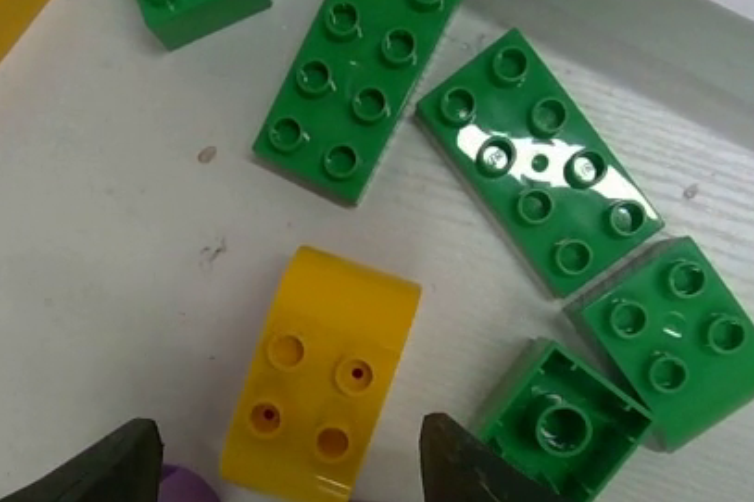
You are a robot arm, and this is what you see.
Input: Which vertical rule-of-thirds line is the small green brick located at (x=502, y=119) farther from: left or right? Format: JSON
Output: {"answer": "left"}
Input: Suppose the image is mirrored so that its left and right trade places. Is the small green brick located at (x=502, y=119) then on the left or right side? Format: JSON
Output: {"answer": "left"}
